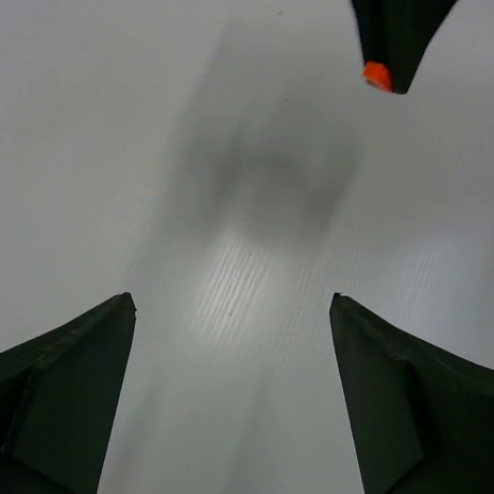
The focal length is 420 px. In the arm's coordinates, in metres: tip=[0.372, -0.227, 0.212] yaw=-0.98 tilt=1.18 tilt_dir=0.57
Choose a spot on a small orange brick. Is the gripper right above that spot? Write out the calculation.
Small orange brick: at (376, 73)
Spot straight below the gripper: (230, 352)
Gap right in the image ≈ 0.080 m
Gap up in the image ≈ 0.135 m
Image right, in the arm's axes = (cos(yaw), sin(yaw)) = (cos(-0.98), sin(-0.98)) = (0.557, -0.830)
Image up, in the arm's axes = (-sin(yaw), cos(yaw)) = (0.830, 0.557)
Move = gap right · image right + gap up · image up = 0.080 · (0.557, -0.830) + 0.135 · (0.830, 0.557) = (0.157, 0.009) m
Target = tip + move = (0.372, -0.227) + (0.157, 0.009) = (0.529, -0.218) m
Length of the move = √(0.157² + 0.009²) = 0.157 m
Lined up (within 0.02 m)? 0.157 ≥ 0.02, so no
